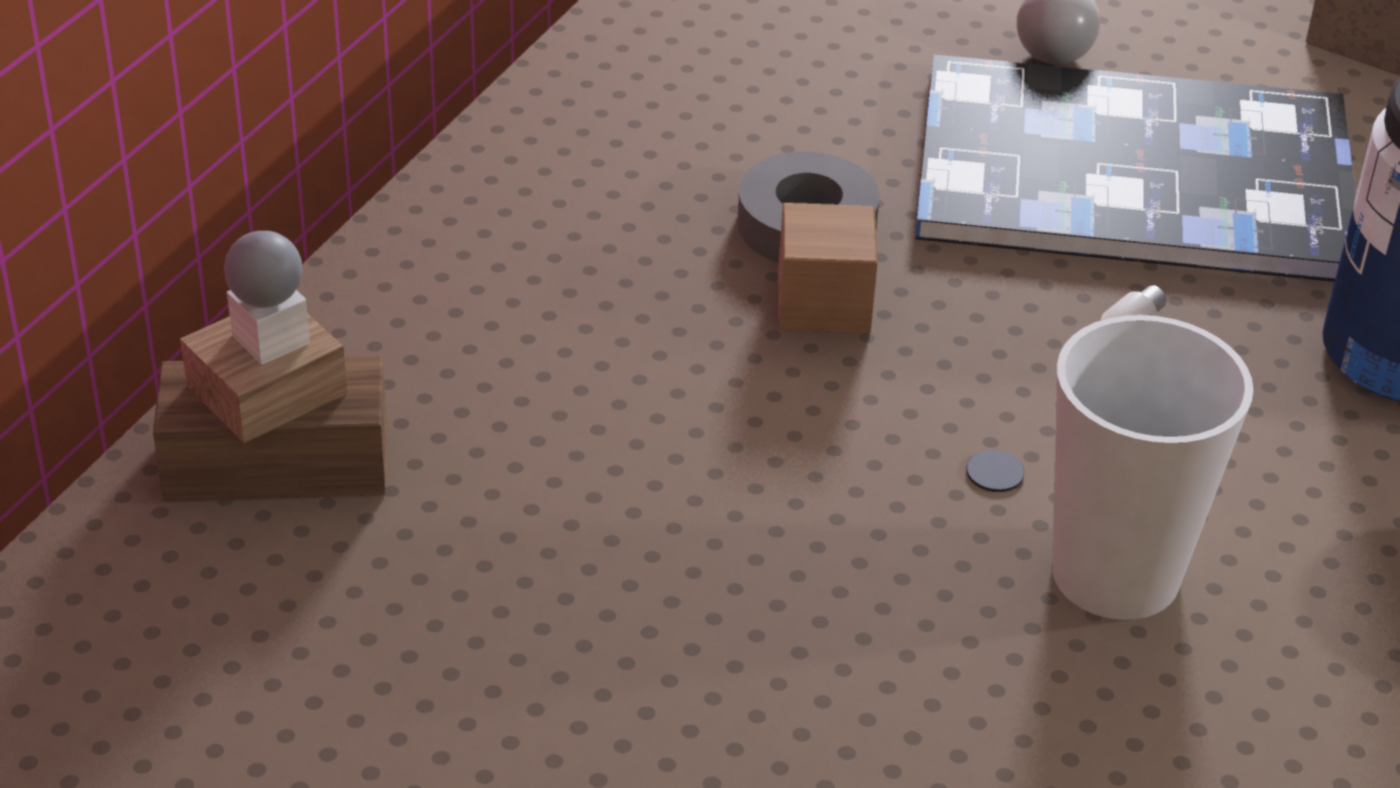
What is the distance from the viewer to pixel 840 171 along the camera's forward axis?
1.202 metres

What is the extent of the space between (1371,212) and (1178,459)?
19.8cm

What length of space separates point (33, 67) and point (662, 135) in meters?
0.320

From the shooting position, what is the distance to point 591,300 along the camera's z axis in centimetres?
115.3

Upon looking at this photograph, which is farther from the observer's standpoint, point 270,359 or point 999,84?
point 999,84

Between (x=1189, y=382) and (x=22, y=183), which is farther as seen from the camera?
(x=22, y=183)

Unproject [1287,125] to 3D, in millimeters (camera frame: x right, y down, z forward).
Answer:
(292, -133, 1255)

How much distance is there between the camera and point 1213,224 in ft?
3.909

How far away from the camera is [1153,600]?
1005 mm

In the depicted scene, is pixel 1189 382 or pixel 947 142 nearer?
pixel 1189 382

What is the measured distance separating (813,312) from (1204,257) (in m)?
0.194

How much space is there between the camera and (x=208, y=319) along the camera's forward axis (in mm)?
1272

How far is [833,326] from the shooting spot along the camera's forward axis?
1.138 m

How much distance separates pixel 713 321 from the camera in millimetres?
1144

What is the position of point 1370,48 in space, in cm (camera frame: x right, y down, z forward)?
(34.9, -18.0, 131.4)

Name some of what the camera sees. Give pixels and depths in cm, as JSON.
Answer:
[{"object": "block", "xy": [266, 385], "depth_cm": 100.5}, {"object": "cup", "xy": [1133, 479], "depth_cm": 95.0}]

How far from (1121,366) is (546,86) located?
401 millimetres

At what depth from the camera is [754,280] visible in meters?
1.168
